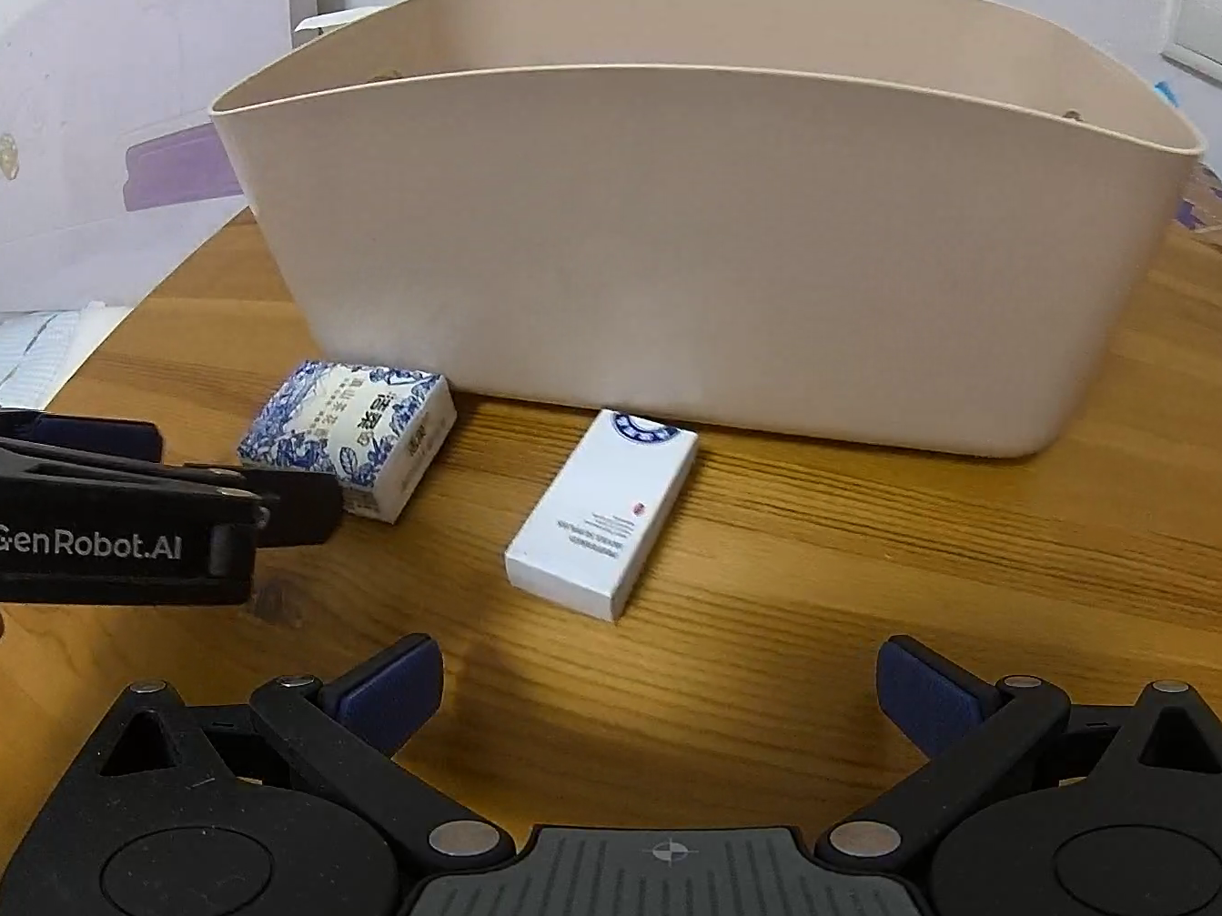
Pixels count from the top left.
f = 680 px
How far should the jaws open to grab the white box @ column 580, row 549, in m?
Maybe 0.032m.

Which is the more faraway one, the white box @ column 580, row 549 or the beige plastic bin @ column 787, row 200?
The white box lies farther out.

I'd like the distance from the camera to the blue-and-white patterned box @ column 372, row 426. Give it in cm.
Estimated at 19.0cm.

